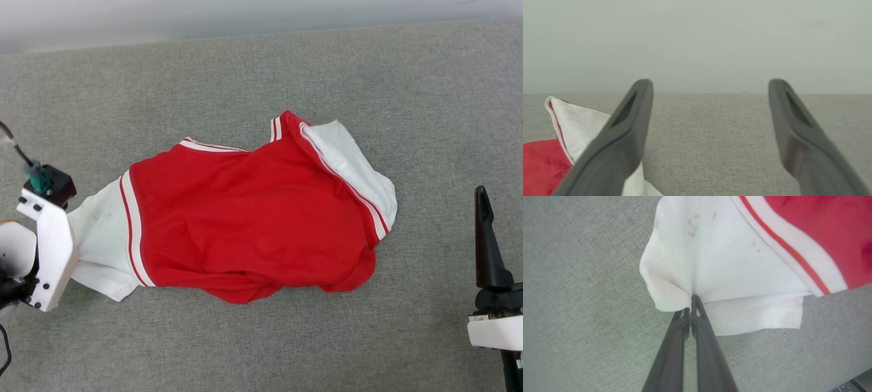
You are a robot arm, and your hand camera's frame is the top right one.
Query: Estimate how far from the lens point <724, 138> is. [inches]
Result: The depth of point <724, 138> is 13.5 inches.
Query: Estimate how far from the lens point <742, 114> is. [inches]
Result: The depth of point <742, 114> is 15.6 inches.
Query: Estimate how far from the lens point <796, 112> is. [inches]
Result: The depth of point <796, 112> is 3.5 inches.
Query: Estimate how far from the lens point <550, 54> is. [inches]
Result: The depth of point <550, 54> is 25.5 inches.
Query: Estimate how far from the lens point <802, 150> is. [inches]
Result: The depth of point <802, 150> is 3.1 inches.
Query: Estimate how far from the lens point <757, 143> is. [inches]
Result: The depth of point <757, 143> is 13.2 inches.
